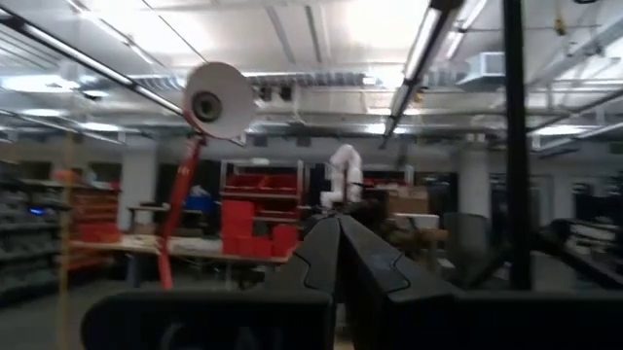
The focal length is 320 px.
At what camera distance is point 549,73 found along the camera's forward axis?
139.22 inches

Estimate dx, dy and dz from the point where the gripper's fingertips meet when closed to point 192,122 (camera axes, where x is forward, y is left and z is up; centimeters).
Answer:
(42.9, 21.8, 11.3)

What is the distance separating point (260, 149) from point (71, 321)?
3.245 meters

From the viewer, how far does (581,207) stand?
14.874 feet

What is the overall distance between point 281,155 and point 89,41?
2869 mm

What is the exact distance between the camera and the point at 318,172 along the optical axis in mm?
5039

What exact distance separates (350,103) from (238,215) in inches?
118.26

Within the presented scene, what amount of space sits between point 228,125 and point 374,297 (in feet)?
1.763

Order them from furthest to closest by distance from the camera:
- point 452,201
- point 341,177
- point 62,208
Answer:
point 452,201 → point 62,208 → point 341,177

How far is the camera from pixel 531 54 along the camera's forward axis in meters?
3.364

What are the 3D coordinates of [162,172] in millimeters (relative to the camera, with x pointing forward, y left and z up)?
(4940, 2385, 85)

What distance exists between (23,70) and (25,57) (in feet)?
0.699

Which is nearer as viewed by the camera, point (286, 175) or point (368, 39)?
point (368, 39)

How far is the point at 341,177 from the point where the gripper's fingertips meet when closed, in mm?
2520

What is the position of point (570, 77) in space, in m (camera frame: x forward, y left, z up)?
(3.602, -2.975, 1.165)

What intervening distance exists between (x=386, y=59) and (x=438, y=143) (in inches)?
72.81

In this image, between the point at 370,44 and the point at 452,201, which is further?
the point at 452,201

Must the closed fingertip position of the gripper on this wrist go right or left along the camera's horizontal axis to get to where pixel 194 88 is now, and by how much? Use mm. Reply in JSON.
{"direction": "left", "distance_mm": 213}

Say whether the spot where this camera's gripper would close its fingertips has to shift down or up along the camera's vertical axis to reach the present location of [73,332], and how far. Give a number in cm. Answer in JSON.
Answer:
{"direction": "down", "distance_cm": 127.8}

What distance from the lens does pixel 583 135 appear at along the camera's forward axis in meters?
4.621

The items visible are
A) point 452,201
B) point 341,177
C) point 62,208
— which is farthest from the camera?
point 452,201

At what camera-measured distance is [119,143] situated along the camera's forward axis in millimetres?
4957

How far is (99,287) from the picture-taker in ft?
12.552

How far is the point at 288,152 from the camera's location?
5.194 metres

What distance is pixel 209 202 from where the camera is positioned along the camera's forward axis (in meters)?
4.794

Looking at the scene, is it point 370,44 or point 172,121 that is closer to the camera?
point 370,44

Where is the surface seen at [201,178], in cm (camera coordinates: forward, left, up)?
(505.5, 179.2, -0.7)
